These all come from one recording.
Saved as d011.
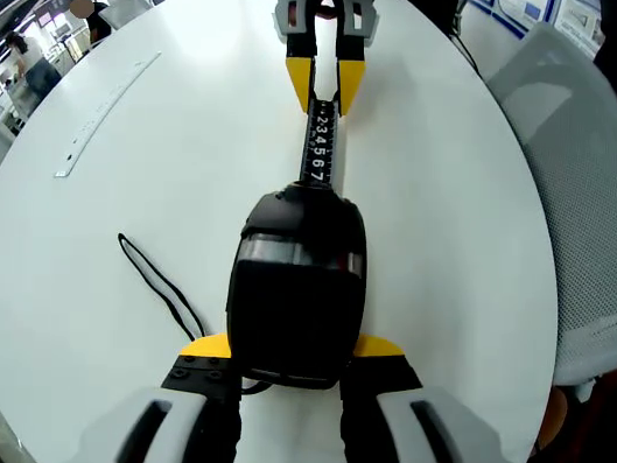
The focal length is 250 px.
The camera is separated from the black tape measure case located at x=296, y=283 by 7.3 cm.
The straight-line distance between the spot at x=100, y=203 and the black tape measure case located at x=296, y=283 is 23.3 cm.
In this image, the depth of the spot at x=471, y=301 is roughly 14.8 cm.
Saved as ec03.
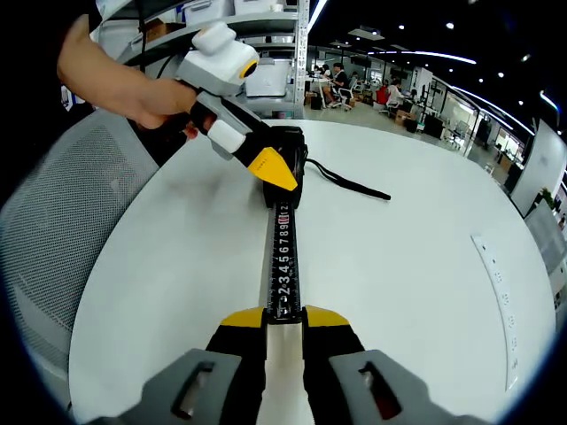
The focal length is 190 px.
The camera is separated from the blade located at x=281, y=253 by 15.0 cm.
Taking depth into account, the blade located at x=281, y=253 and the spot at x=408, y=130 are 466.7 cm apart.
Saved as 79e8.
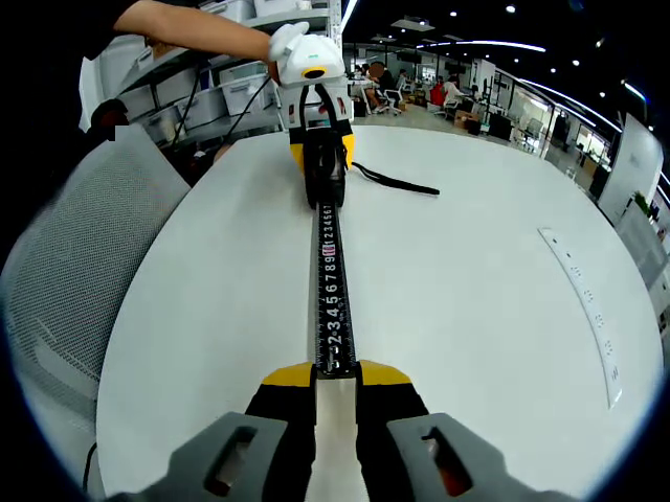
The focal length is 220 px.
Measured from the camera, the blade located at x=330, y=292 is 16.2 cm away.
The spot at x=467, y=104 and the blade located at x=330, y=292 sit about 539.7 cm from each other.
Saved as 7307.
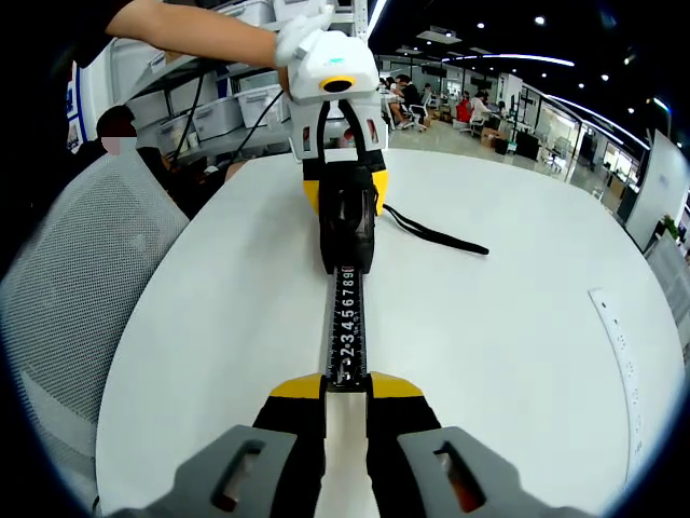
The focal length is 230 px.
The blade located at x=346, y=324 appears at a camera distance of 14.8 cm.
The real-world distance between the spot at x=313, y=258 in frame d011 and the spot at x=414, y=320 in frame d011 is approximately 11.2 cm.
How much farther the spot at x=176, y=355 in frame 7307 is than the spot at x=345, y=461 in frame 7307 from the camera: 4.5 cm.
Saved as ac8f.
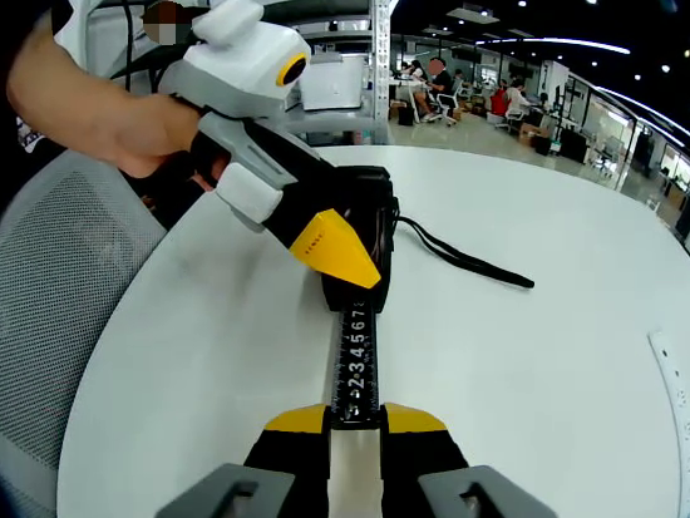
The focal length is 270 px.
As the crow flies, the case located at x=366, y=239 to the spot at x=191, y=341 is 15.1 cm.
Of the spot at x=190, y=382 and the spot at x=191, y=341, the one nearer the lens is the spot at x=190, y=382.
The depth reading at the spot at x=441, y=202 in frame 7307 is 30.2 cm.
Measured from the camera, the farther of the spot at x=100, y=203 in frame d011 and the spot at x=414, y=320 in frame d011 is the spot at x=100, y=203 in frame d011.
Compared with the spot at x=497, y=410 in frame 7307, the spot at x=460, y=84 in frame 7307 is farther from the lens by 351.1 cm.
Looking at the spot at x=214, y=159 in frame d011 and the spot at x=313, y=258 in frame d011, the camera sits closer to the spot at x=313, y=258 in frame d011.
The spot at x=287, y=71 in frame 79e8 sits 17.7 cm from the camera.
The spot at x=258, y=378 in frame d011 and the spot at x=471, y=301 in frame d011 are 15.4 cm apart.
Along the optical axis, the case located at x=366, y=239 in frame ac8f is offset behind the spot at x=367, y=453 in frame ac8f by 4.9 cm.
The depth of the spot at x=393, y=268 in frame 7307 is 21.4 cm.
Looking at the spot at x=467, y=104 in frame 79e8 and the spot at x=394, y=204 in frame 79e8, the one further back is the spot at x=467, y=104 in frame 79e8.
